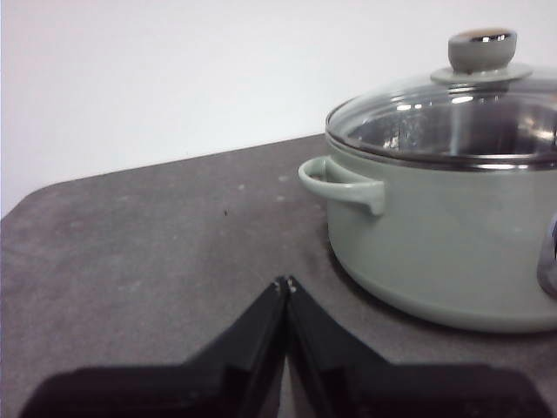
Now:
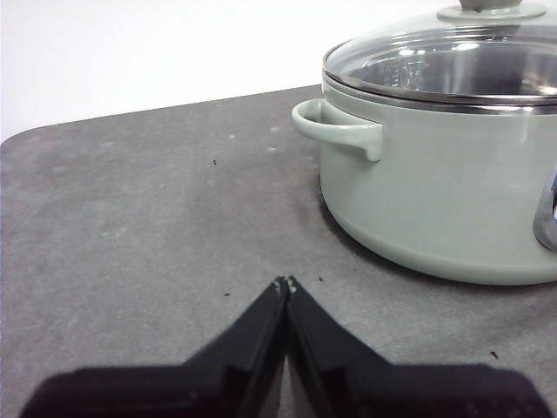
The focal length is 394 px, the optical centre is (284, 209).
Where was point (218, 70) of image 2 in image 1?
[228, 123]
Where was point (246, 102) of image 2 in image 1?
[255, 152]
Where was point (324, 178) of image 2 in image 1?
[331, 229]
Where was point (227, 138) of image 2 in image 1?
[237, 188]
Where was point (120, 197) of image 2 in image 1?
[135, 250]
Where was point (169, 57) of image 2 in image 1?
[181, 113]
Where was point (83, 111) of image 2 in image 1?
[99, 166]
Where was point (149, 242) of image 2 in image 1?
[163, 295]
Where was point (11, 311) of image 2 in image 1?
[30, 369]
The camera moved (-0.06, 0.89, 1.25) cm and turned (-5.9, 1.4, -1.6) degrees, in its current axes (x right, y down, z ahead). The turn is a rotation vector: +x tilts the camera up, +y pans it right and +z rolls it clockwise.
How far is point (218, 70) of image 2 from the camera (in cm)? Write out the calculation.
Match in image 1: (228, 123)
Lens distortion: small
With the camera's turn undone = (228, 123) rotated by (5.9, -1.4, 1.6) degrees = (219, 77)
Parallax in y = 77 - 70 = 7 px, too small to triangulate
Depth ≈ 74.4 cm
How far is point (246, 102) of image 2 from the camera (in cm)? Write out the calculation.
Match in image 1: (255, 152)
Lens distortion: small
With the camera's turn undone = (255, 152) rotated by (5.9, -1.4, 1.6) degrees = (247, 109)
Parallax in y = 109 - 102 = 7 px, too small to triangulate
Depth ≈ 71.5 cm
